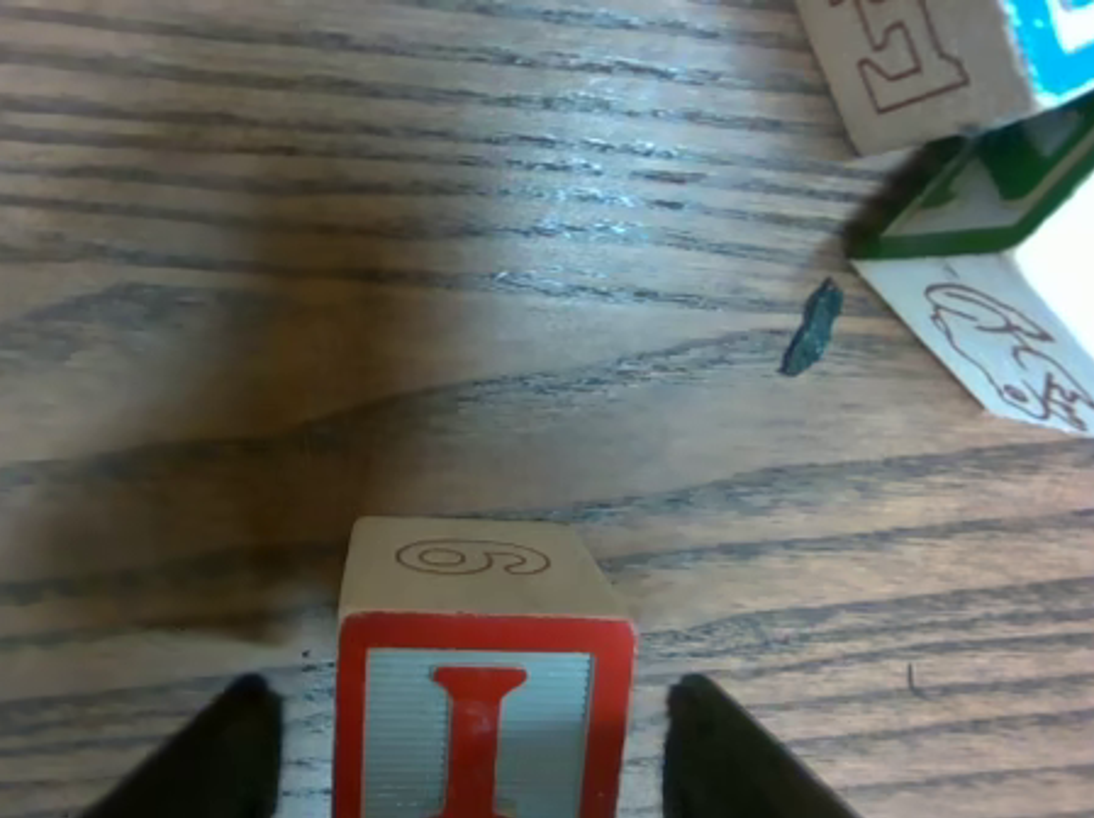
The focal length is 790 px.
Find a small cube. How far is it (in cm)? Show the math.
Location: (488, 636)
Opposite edges: (336, 691), (626, 702)
Span in pixels = √((626 - 336)² + (702 - 691)²) = 290 px
Actual span ≈ 2.9 cm
Distance from the camera = focal length × actual span / span in pixels = 790 × 2.9 / 290 = 7.9 cm
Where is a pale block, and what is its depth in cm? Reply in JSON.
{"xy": [941, 69], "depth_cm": 7.8}
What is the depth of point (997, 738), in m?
0.119
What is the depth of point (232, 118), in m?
0.095
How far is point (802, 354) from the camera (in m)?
0.105
